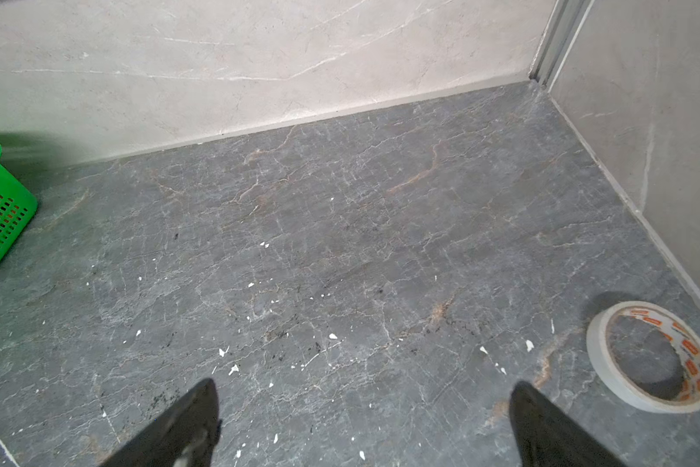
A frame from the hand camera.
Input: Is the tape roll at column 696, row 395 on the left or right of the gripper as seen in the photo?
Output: Right
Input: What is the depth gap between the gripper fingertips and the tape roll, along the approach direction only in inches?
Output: About 4.0in
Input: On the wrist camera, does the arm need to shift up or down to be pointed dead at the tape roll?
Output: Down
